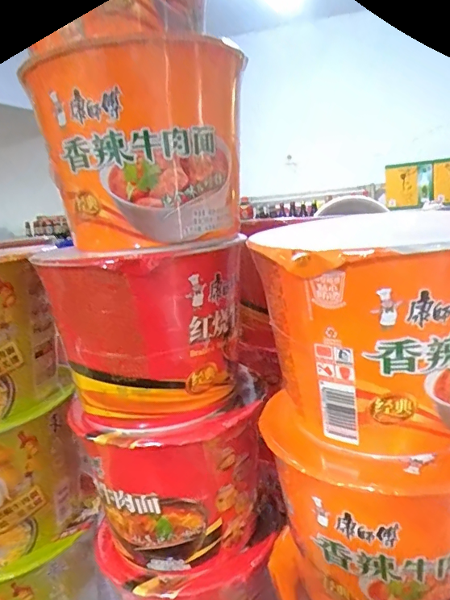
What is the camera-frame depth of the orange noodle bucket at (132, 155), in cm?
27.4
